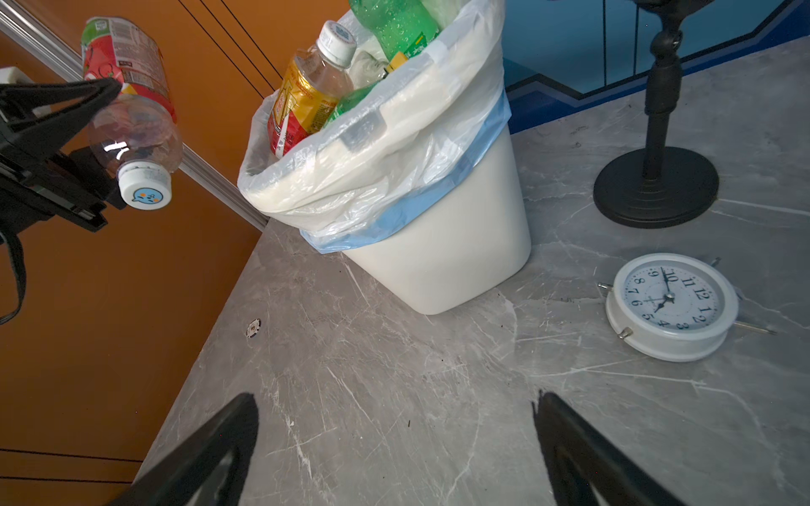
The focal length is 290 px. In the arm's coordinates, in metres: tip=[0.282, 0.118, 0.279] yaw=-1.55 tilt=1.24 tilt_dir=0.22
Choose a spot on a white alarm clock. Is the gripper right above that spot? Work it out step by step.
White alarm clock: pixel (673, 306)
Where the gripper would land: (536, 474)
Offset right in the picture ≈ 0.156 m
Offset up in the picture ≈ 0.104 m
Picture right, in the arm's axes = (cos(yaw), sin(yaw)) = (cos(-1.55), sin(-1.55)) = (0.021, -1.000)
Picture up, in the arm's axes = (-sin(yaw), cos(yaw)) = (1.000, 0.021)
Move = offset right × picture right + offset up × picture up = 0.156 × (0.021, -1.000) + 0.104 × (1.000, 0.021) = (0.107, -0.154) m
New position = tip + move = (0.282, 0.118) + (0.107, -0.154) = (0.389, -0.036) m
Length of the move = √(0.107² + (-0.154)²) = 0.188 m
Lined up (within 0.02 m)? 0.188 ≥ 0.02, so no
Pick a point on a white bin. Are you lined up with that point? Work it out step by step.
White bin: pixel (465, 245)
Where the gripper would land: (536, 474)
Offset right in the picture ≈ 0.007 m, ignoring height (the point only appears left of the landing spot because of the viewpoint)
Offset up in the picture ≈ 0.171 m
Picture right, in the arm's axes = (cos(yaw), sin(yaw)) = (cos(-1.55), sin(-1.55)) = (0.021, -1.000)
Picture up, in the arm's axes = (-sin(yaw), cos(yaw)) = (1.000, 0.021)
Move = offset right × picture right + offset up × picture up = 0.007 × (0.021, -1.000) + 0.171 × (1.000, 0.021) = (0.171, -0.003) m
New position = tip + move = (0.282, 0.118) + (0.171, -0.003) = (0.453, 0.115) m
Length of the move = √(0.171² + (-0.003)²) = 0.171 m
Lined up (within 0.02 m)? 0.171 ≥ 0.02, so no
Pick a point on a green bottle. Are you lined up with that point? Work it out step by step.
Green bottle: pixel (400, 23)
Where the gripper would land: (536, 474)
Offset right in the picture ≈ 0.021 m, ignoring height (the point only appears left of the landing spot because of the viewpoint)
Offset up in the picture ≈ 0.332 m
Picture right, in the arm's axes = (cos(yaw), sin(yaw)) = (cos(-1.55), sin(-1.55)) = (0.021, -1.000)
Picture up, in the arm's axes = (-sin(yaw), cos(yaw)) = (1.000, 0.021)
Move = offset right × picture right + offset up × picture up = 0.021 × (0.021, -1.000) + 0.332 × (1.000, 0.021) = (0.332, -0.014) m
New position = tip + move = (0.282, 0.118) + (0.332, -0.014) = (0.614, 0.104) m
Length of the move = √(0.332² + (-0.014)²) = 0.332 m
Lined up (within 0.02 m)? 0.332 ≥ 0.02, so no
